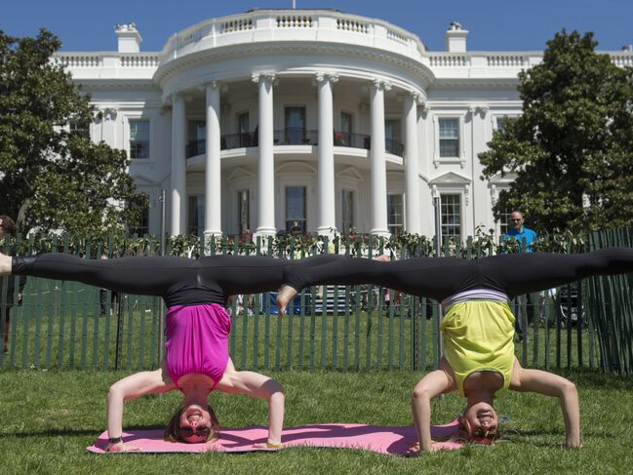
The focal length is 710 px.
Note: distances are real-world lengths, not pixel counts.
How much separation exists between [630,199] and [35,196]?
18284 millimetres

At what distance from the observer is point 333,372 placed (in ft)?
28.8

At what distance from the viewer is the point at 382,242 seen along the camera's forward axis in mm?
9216

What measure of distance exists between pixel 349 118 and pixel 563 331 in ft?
62.8

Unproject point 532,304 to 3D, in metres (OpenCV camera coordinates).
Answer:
(2.67, 0.83, 8.78)

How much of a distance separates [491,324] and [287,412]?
2.38 metres

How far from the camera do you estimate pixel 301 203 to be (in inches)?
1127

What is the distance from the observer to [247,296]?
9095mm

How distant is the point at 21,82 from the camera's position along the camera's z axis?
71.5 feet

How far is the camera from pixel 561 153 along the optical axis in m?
23.4

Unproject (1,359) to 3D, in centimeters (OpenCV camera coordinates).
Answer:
(-387, 150, 887)

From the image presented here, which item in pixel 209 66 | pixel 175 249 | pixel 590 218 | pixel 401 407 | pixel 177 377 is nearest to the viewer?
pixel 177 377

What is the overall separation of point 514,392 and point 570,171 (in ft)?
57.8

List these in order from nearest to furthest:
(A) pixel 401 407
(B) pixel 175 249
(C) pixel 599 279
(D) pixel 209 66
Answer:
1. (A) pixel 401 407
2. (C) pixel 599 279
3. (B) pixel 175 249
4. (D) pixel 209 66

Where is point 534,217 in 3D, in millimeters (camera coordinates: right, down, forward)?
(6910, -620, 22492)

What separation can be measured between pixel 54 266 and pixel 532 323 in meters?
6.99

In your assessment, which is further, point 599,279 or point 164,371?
point 599,279

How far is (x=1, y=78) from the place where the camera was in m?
21.7

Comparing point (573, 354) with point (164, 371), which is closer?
point (164, 371)

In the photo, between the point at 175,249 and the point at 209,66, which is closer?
the point at 175,249

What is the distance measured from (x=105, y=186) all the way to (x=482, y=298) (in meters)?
20.1

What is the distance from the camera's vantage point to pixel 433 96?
30977 mm

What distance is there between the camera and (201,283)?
509 centimetres
